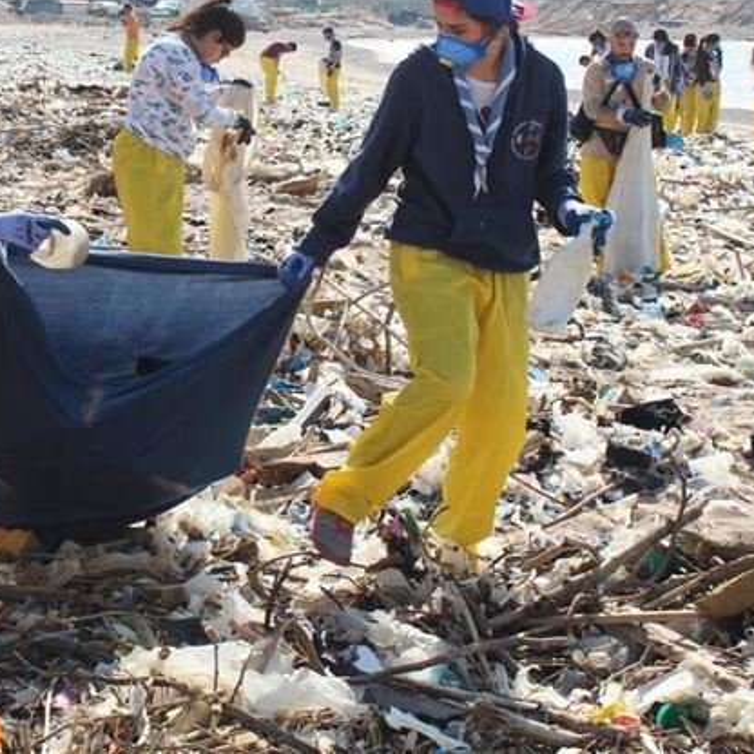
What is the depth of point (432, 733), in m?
3.12
